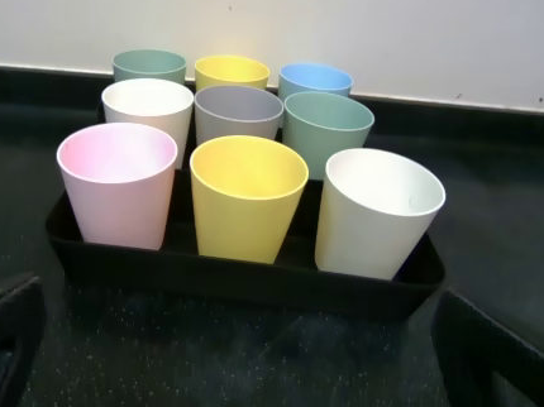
Mirror the photo across its vertical centre line. From the yellow cup located at (249, 171), which way is the pink cup located at (118, 154) now, left or right?
right
Hooking the pink cup located at (118, 154) and towing it rightward across the picture would take it which way, away from the centre or toward the centre?
toward the centre
